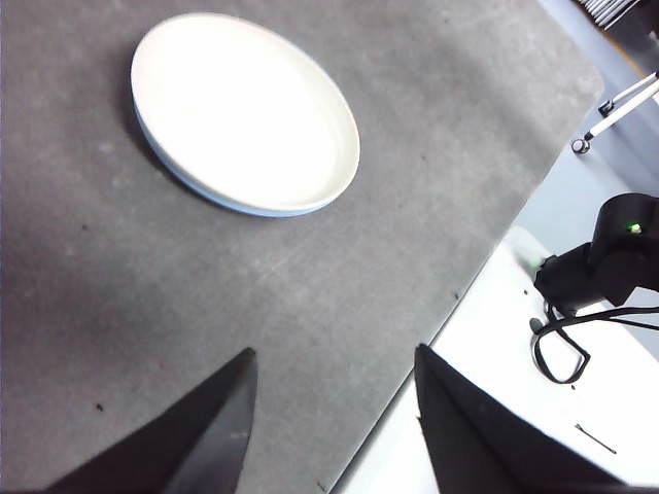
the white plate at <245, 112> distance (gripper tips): 355 millimetres
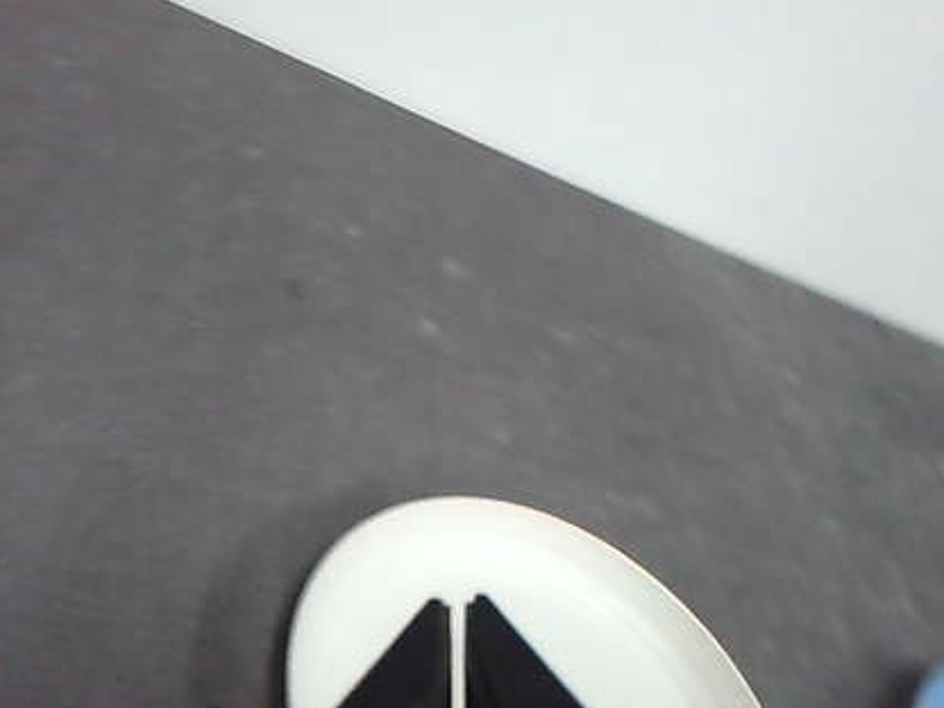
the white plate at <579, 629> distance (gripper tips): 319 millimetres
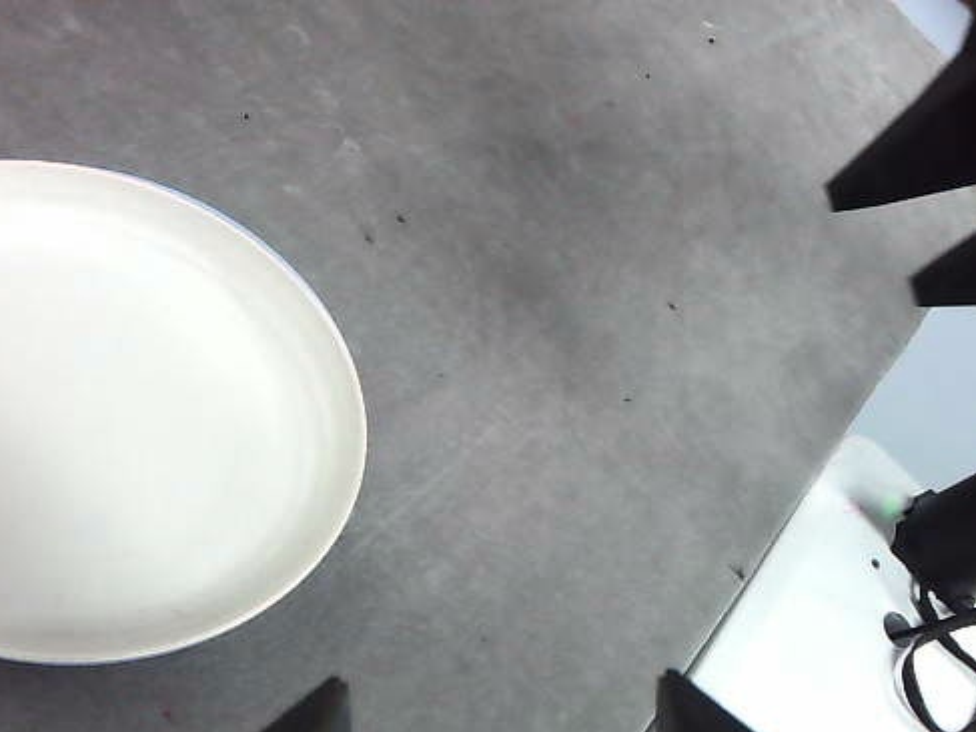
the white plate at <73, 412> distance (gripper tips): 274 millimetres
